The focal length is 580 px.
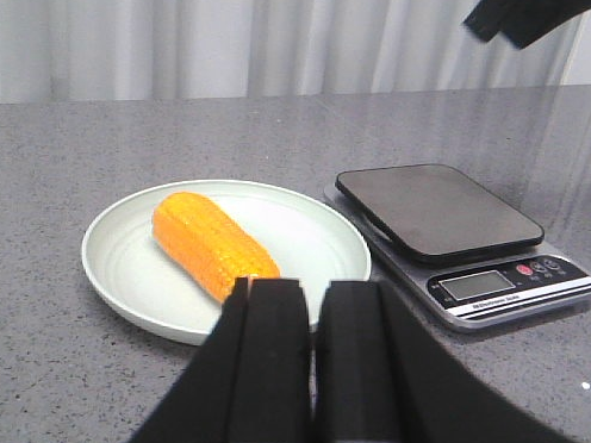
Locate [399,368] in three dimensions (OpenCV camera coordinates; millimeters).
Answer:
(15, 21, 85)

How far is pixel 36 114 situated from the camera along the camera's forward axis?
0.668 metres

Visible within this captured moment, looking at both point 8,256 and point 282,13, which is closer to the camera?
point 8,256

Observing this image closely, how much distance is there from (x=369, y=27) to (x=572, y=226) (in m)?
0.455

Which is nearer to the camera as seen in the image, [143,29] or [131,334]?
[131,334]

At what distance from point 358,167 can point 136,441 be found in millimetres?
577

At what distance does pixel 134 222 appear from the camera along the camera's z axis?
17.95 inches

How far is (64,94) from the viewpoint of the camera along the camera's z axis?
0.724 metres

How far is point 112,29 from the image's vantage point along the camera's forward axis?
69.6 centimetres

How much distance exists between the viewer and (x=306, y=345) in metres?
0.095

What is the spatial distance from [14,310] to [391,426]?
350 millimetres

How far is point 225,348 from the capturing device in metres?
0.091

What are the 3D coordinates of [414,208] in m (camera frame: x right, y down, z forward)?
(0.097, -0.010, 0.477)

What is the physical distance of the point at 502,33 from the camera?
40.0 centimetres

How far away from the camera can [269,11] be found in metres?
0.788

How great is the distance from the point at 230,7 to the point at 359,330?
71.0 centimetres

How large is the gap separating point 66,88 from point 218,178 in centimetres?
28.1

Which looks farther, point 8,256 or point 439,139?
point 439,139

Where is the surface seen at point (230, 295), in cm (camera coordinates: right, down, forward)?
(-1.2, 1.3, 10.8)

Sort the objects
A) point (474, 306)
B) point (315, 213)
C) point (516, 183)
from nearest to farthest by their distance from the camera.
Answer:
1. point (474, 306)
2. point (315, 213)
3. point (516, 183)

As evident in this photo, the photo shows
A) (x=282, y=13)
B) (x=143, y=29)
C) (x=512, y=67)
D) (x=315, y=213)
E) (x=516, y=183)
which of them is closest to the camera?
(x=315, y=213)

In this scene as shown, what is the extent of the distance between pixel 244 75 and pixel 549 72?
0.618 metres

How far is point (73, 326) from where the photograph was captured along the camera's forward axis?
36.8 cm
